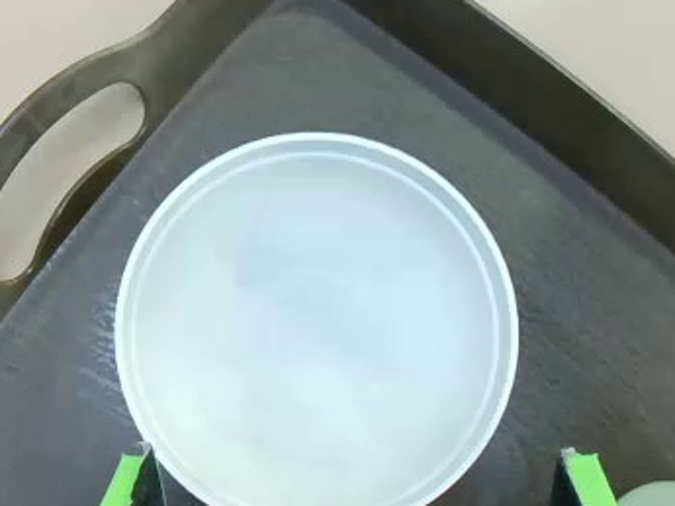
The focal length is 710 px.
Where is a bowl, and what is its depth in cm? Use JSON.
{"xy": [317, 335], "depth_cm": 23.9}
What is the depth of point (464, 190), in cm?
26.3
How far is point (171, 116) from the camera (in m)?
0.254
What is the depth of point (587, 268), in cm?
26.5
